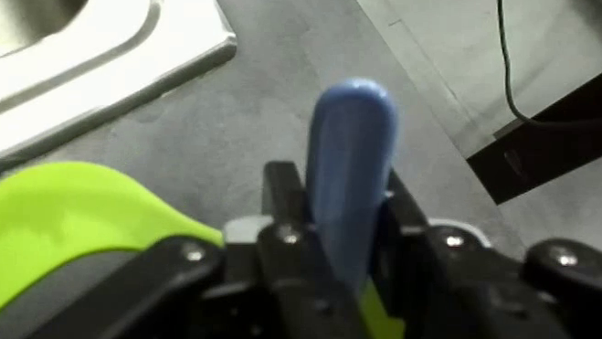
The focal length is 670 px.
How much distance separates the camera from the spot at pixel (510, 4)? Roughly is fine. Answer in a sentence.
From the viewpoint of this photo, the spot at pixel (510, 4) is 59 inches away.
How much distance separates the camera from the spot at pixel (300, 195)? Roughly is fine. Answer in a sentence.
From the viewpoint of this photo, the spot at pixel (300, 195) is 6 inches away.
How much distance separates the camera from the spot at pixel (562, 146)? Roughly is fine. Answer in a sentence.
From the viewpoint of this photo, the spot at pixel (562, 146) is 27 inches away.
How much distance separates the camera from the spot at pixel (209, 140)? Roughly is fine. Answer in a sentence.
From the viewpoint of this photo, the spot at pixel (209, 140) is 11 inches away.
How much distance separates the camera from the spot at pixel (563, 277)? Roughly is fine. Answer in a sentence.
From the viewpoint of this photo, the spot at pixel (563, 277) is 5 inches away.
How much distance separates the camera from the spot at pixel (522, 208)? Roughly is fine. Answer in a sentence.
From the viewpoint of this photo, the spot at pixel (522, 208) is 54 inches away.
